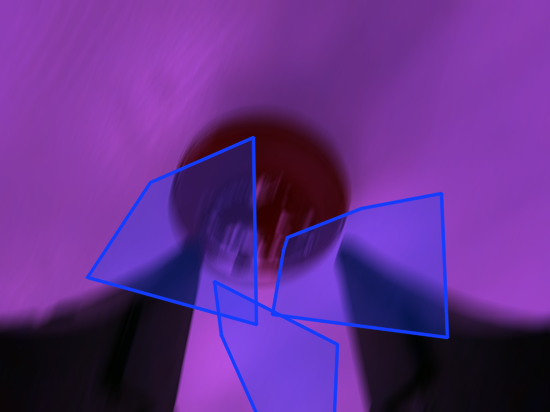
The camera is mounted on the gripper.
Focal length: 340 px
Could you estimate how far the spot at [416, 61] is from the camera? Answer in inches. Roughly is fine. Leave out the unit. 5
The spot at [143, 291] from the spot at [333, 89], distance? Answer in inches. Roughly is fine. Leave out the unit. 4
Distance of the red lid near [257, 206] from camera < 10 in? Yes.
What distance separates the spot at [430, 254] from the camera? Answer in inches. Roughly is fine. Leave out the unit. 7
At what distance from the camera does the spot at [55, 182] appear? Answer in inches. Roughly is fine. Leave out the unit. 7
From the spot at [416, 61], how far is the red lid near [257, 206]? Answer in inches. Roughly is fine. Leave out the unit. 4
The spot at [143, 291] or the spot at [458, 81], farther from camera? spot at [458, 81]
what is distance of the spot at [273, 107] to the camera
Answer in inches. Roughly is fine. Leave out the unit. 6
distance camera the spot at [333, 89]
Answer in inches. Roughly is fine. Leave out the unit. 6
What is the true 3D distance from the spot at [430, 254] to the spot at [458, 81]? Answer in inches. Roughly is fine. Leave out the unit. 4
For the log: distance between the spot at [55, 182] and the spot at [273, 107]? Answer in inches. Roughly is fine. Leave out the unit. 5
